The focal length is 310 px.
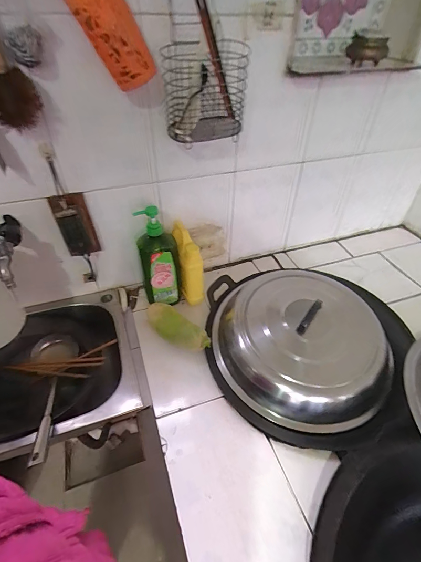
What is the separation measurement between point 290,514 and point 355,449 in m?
0.18

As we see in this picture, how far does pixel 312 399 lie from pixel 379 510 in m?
0.21

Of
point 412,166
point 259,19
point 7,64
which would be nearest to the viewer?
point 7,64

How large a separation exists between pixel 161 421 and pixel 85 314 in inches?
14.67

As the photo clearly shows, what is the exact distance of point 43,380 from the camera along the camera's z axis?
769 mm

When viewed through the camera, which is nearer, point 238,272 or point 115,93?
point 115,93

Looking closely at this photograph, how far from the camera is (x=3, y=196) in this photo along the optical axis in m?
0.62

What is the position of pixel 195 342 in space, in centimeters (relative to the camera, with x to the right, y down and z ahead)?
(-3.6, 14.3, 70.9)

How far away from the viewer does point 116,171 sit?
0.68 metres

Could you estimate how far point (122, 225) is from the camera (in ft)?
2.44

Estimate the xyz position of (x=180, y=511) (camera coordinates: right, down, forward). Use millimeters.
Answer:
(-50, 388, 515)

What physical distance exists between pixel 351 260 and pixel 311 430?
59.6 centimetres

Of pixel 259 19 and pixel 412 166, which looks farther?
pixel 412 166

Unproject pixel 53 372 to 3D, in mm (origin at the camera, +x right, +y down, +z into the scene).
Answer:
(-376, 220, 735)

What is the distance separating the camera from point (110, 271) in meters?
0.83

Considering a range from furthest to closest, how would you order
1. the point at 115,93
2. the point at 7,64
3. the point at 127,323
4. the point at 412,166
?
the point at 412,166 → the point at 127,323 → the point at 115,93 → the point at 7,64

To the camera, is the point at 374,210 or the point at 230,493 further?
the point at 374,210

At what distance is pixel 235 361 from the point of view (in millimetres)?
762

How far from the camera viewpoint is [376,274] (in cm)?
94.5

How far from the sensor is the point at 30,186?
633 millimetres

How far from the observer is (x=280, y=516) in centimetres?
49.9

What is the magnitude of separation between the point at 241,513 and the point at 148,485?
85.1 centimetres

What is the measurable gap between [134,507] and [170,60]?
4.584 feet
